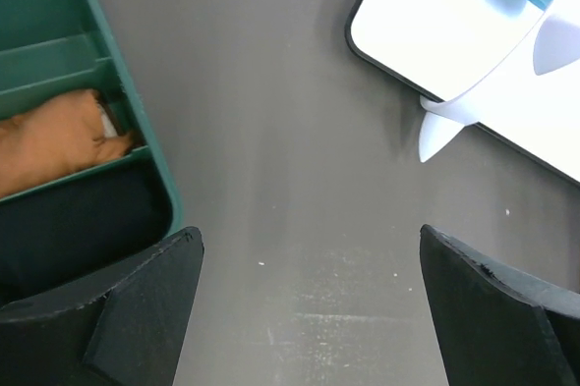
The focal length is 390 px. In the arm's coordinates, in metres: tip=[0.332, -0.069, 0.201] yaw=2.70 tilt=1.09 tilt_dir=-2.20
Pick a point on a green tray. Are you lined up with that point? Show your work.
Green tray: pixel (51, 45)
Spot straight below the gripper: (236, 247)
Offset right in the picture: about -0.148 m
Offset up in the picture: about 0.150 m
Picture right, in the arm's axes = (cos(yaw), sin(yaw)) = (cos(2.70), sin(2.70)) = (-0.904, 0.427)
Picture up, in the arm's axes = (-sin(yaw), cos(yaw)) = (-0.427, -0.904)
Move = offset right * picture right + offset up * picture up = -0.148 * (-0.904, 0.427) + 0.150 * (-0.427, -0.904) = (0.070, -0.199) m
Target = tip + move = (0.332, -0.069) + (0.070, -0.199) = (0.402, -0.268) m
Distance to move = sqrt(0.070^2 + (-0.199)^2) = 0.211 m
Lined up (within 0.02 m)? 0.211 >= 0.02, so no
